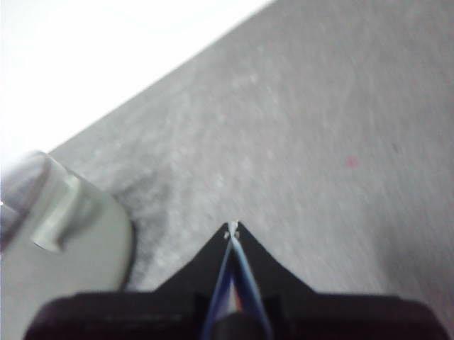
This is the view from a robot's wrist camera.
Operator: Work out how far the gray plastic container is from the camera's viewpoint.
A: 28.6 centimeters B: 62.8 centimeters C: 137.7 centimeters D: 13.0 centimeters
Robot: A
